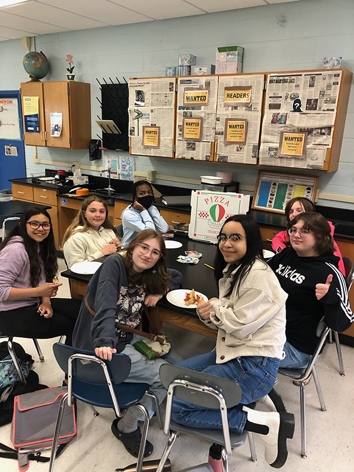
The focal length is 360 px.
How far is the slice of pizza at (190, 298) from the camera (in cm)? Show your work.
Edge pixels: (190, 290), (190, 305)
Actual span ≈ 7.5 cm
Span in pixels = 305 - 290 = 15 px
Distance from the camera = focal length * actual span / span in pixels = 360 * 7.5 / 15 = 180.0 cm
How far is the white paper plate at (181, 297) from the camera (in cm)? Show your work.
Edge pixels: (166, 298), (207, 299)
Actual span ≈ 21.8 cm
Span in pixels = sqrt((207 - 166)^2 + (299 - 298)^2) = 41 px
Distance from the camera = focal length * actual span / span in pixels = 360 * 21.8 / 41 = 191.4 cm
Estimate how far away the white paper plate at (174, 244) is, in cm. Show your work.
Edge pixels: (165, 244), (182, 244)
Actual span ≈ 13.0 cm
Span in pixels = 182 - 165 = 17 px
Distance from the camera = focal length * actual span / span in pixels = 360 * 13.0 / 17 = 275.3 cm
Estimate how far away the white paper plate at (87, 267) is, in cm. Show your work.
Edge pixels: (70, 268), (98, 268)
Actual span ≈ 17.3 cm
Span in pixels = 98 - 70 = 28 px
Distance from the camera = focal length * actual span / span in pixels = 360 * 17.3 / 28 = 222.4 cm
